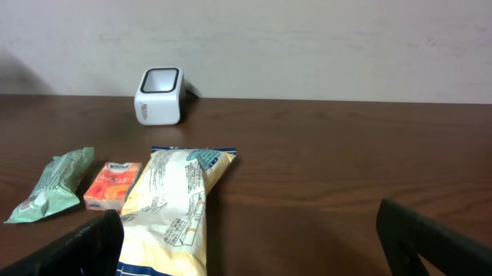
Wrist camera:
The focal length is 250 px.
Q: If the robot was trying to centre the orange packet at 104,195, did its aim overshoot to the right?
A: yes
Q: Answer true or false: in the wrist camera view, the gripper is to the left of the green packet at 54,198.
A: false
